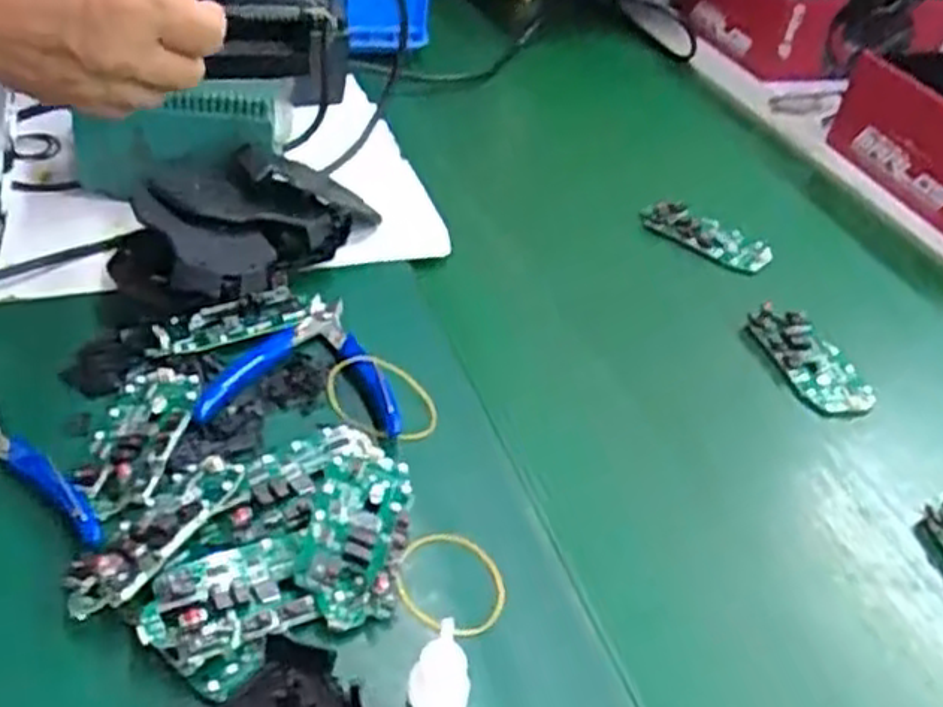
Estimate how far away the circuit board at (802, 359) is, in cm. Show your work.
Opposite edges: (757, 308), (862, 415)
True size across the view ≈ 9.3 cm
Size in the image = √((862 − 757)² + (415 − 308)²) = 150 px
Focal length ≈ 960 px
Distance from the camera = focal length × true size / size in the image = 960 × 9.3 / 150 = 59.5 cm
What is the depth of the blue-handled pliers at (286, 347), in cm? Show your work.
Opposite edges: (194, 406), (401, 425)
True size across the view ≈ 11.9 cm
Size in the image = √((401 − 194)² + (425 − 406)²) = 208 px
Distance from the camera = focal length × true size / size in the image = 960 × 11.9 / 208 = 54.9 cm
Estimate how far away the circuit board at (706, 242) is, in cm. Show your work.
Opposite edges: (644, 208), (767, 265)
True size across the view ≈ 10.1 cm
Size in the image = √((767 − 644)² + (265 − 208)²) = 136 px
Distance from the camera = focal length × true size / size in the image = 960 × 10.1 / 136 = 71.3 cm
